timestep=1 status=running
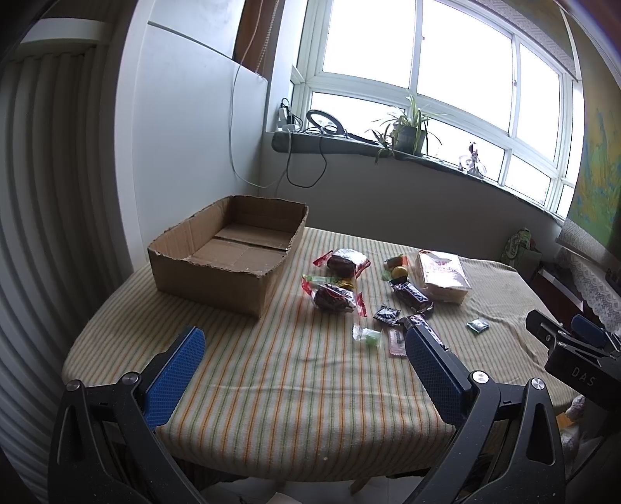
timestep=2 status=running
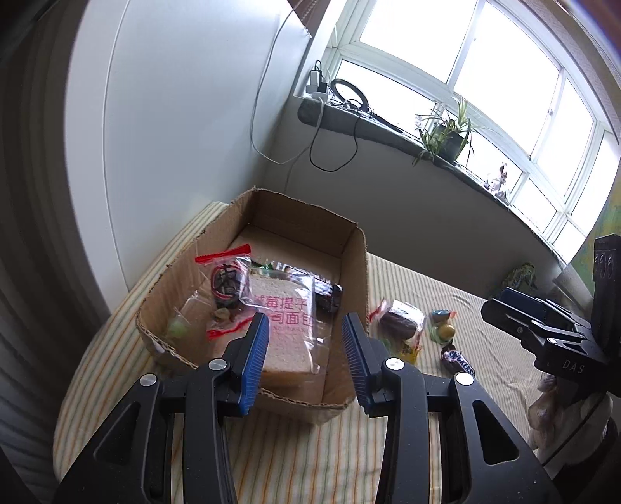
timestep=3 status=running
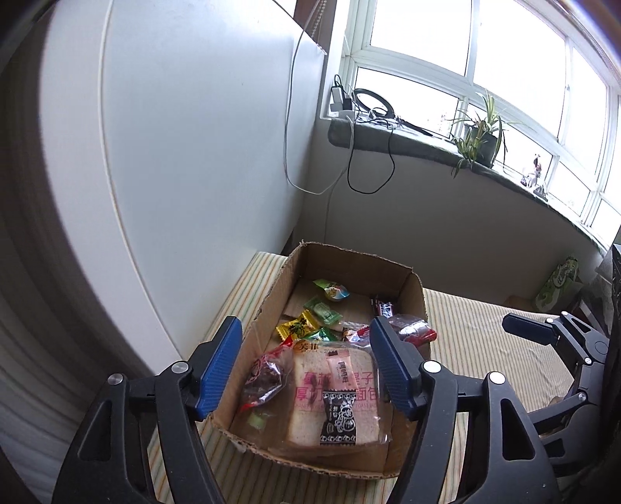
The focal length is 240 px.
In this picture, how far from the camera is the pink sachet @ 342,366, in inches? 7.7
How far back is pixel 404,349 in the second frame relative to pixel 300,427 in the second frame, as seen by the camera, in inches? 3.6
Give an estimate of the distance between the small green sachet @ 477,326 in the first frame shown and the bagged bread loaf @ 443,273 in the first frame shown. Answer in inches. 4.2
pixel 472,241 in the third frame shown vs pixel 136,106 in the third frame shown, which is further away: pixel 472,241 in the third frame shown
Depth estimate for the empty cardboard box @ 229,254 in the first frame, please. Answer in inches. 14.7
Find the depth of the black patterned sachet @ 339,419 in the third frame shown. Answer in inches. 6.1
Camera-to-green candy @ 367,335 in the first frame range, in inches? 9.6
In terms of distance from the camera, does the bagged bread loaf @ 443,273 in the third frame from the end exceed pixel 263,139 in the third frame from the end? no
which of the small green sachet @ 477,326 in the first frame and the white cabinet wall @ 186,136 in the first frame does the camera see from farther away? white cabinet wall
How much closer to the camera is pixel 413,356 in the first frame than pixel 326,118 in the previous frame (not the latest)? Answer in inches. 20.4
